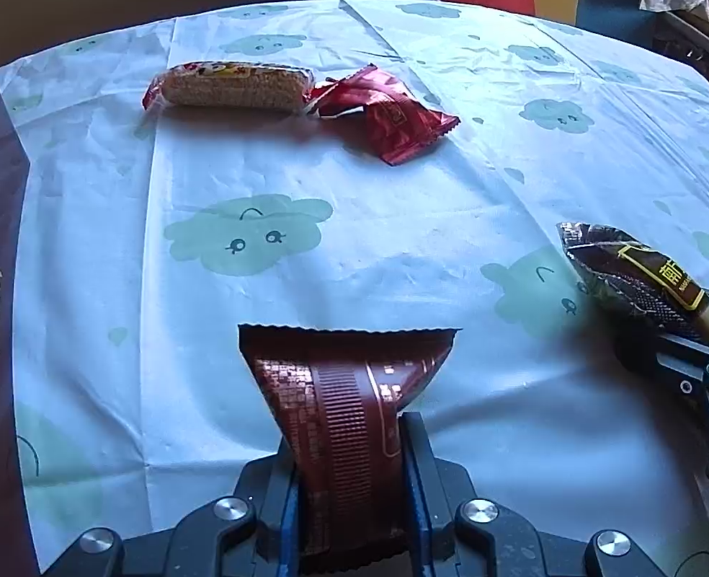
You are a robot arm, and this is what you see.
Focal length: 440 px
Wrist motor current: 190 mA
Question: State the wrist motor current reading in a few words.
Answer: 190 mA

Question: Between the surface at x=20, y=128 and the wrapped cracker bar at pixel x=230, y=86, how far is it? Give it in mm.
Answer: 161 mm.

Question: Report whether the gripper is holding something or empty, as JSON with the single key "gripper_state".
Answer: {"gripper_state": "holding something"}

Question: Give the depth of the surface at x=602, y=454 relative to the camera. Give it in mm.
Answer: 120 mm.

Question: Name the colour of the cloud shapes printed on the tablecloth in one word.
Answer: Green

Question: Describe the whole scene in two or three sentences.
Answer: A gripper holds a dark reddish-brown snack packet over a table covered with a pale, creased cloth printed with smiling clouds. Towards the back lies a snack bar in a partly clear wrapper, next to shiny red wrapping. On the right is a dark packet with yellow markings, near another black mechanical part.

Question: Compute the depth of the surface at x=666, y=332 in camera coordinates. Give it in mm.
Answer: 129 mm.

